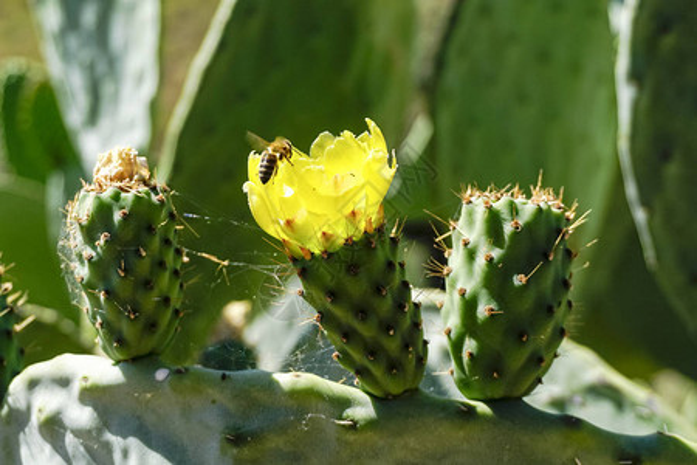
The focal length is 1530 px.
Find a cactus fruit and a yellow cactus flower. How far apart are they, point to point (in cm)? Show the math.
Cactus fruit: at (346, 253), depth ~ 43.4 cm
Yellow cactus flower: at (324, 191), depth ~ 43.4 cm
Difference in the image plane ~ 1.9 cm
Depth difference = 43.4 - 43.4 = 0.0 cm
Straight-line distance = sqrt(difference in the image plane**2 + depth difference**2) = sqrt(1.9**2 + 0.0**2) = 1.9 cm
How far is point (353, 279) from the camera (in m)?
0.433
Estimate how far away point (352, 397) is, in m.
0.455
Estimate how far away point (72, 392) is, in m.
0.480
